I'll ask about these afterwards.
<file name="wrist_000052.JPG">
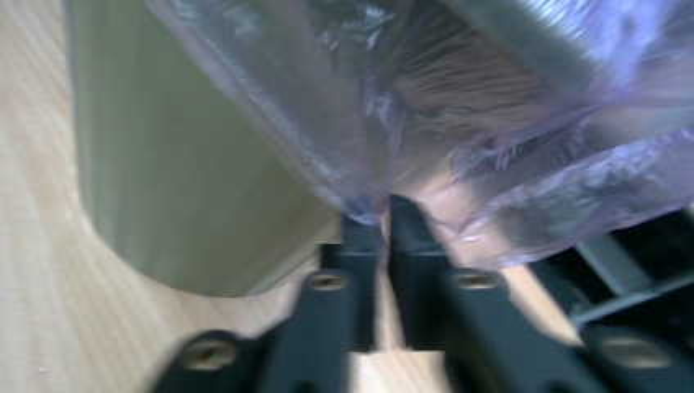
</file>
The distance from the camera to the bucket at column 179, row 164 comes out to 12.8 centimetres.
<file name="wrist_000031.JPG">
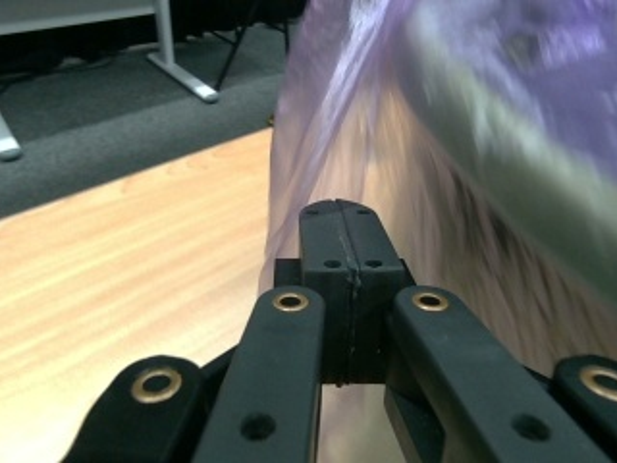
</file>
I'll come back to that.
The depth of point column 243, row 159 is 39.3 centimetres.
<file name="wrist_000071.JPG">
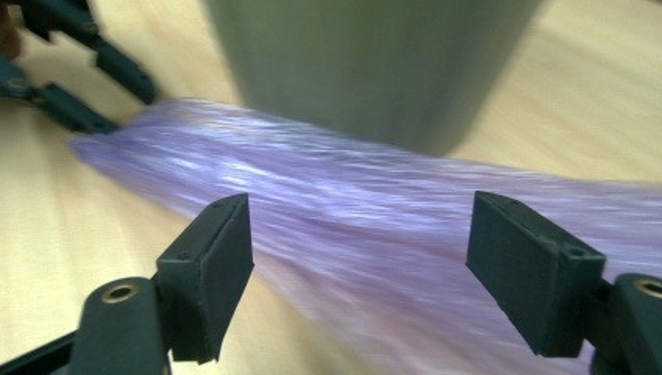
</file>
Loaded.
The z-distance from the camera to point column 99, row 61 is 19.8 centimetres.
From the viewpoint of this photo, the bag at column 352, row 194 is 17.5 centimetres away.
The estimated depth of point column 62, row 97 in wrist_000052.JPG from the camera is 22.0 centimetres.
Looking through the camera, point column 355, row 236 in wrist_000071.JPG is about 16.3 centimetres away.
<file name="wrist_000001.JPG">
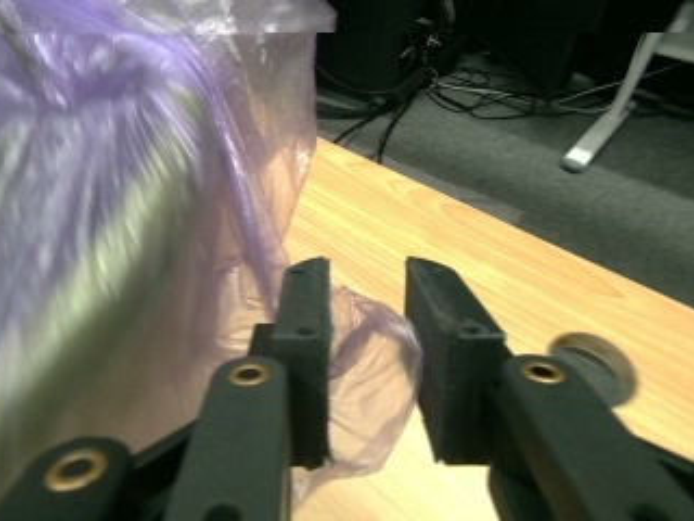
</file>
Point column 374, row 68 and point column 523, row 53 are 52.9 centimetres apart.
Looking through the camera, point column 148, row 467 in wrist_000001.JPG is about 6.0 centimetres away.
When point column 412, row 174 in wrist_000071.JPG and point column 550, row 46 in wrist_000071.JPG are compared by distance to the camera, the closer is point column 412, row 174 in wrist_000071.JPG.
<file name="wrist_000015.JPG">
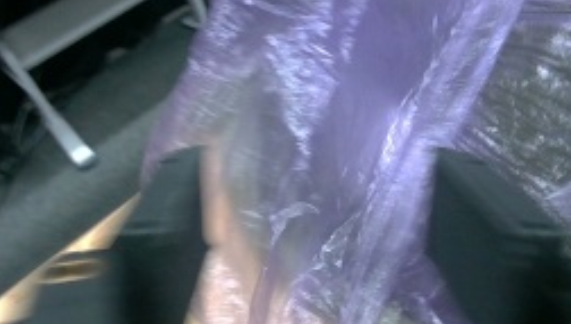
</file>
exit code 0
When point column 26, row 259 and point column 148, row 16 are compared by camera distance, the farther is point column 148, row 16.
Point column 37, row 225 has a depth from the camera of 149.2 centimetres.
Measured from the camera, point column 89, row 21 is 182.6 centimetres away.
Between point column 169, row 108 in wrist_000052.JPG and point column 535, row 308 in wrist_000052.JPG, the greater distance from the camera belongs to point column 535, row 308 in wrist_000052.JPG.
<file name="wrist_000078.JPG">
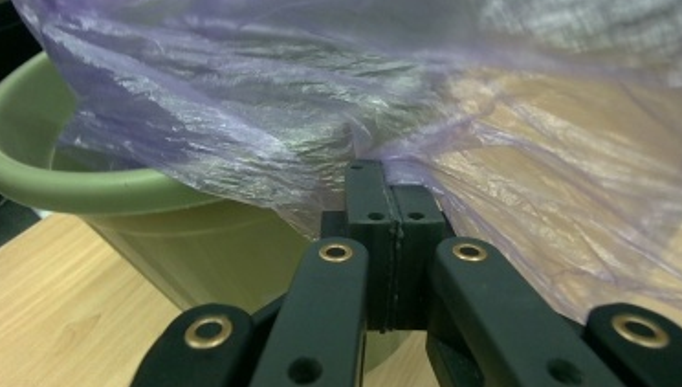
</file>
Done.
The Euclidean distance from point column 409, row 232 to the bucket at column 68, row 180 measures 10.3 centimetres.
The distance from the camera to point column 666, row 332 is 5.7 centimetres.
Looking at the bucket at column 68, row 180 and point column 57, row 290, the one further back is point column 57, row 290.
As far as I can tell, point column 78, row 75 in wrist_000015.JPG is 205.9 centimetres from the camera.
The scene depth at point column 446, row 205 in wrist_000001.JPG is 37.7 centimetres.
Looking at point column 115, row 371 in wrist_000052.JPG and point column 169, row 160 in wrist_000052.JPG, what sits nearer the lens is point column 169, row 160 in wrist_000052.JPG.
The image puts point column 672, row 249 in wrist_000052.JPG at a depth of 155.9 centimetres.
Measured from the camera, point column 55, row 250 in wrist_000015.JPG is 139.0 centimetres away.
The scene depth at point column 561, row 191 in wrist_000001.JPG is 141.4 centimetres.
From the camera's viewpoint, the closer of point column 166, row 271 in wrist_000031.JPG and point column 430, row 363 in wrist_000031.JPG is point column 430, row 363 in wrist_000031.JPG.
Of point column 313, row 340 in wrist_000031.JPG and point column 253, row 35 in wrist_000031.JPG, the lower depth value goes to point column 313, row 340 in wrist_000031.JPG.
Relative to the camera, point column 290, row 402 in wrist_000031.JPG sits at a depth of 5.3 centimetres.
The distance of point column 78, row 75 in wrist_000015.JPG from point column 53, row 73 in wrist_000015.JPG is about 10.8 centimetres.
